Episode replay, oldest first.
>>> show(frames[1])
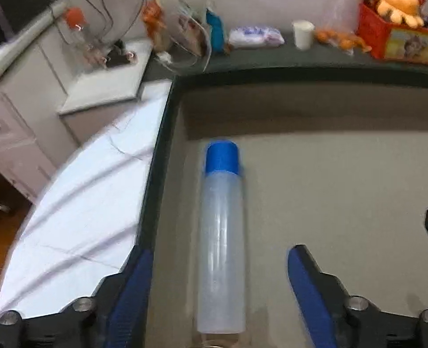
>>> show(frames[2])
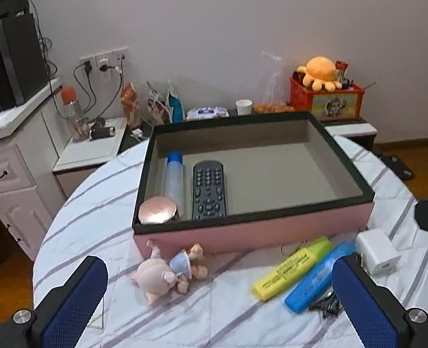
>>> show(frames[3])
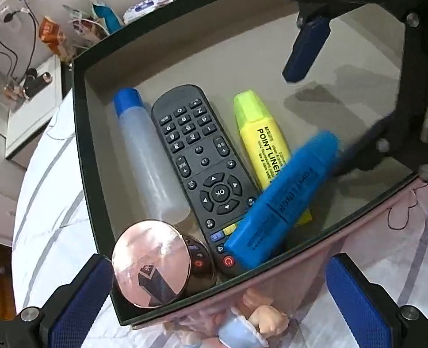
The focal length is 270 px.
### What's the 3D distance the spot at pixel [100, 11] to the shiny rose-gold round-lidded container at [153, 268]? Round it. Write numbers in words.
ninety-one centimetres

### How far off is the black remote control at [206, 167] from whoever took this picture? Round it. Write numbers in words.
eighteen centimetres

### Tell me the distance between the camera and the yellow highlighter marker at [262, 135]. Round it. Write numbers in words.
eighteen centimetres

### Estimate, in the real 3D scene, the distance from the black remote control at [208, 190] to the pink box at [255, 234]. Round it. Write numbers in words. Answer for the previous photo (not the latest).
ten centimetres

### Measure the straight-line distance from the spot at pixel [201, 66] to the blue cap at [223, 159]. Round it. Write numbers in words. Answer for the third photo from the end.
seventy-six centimetres

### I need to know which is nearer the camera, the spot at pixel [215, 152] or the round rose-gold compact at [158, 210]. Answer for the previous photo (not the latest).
the round rose-gold compact at [158, 210]

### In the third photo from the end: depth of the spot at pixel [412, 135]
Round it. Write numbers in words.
twenty centimetres

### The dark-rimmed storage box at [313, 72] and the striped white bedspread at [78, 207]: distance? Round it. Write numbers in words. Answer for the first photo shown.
twenty-two centimetres

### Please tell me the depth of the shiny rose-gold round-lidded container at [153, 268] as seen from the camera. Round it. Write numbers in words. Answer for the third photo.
twelve centimetres

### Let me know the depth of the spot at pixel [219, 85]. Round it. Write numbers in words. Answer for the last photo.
twenty-three centimetres

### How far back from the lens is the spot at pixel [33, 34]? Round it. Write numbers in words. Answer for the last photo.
seventy-seven centimetres

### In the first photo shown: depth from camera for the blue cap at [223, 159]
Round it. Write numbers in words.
eighteen centimetres

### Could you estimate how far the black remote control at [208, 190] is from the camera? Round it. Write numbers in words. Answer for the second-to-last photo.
thirty-seven centimetres

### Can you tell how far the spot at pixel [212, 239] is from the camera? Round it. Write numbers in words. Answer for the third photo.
sixteen centimetres

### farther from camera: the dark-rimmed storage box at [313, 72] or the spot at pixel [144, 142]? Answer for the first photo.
the spot at pixel [144, 142]

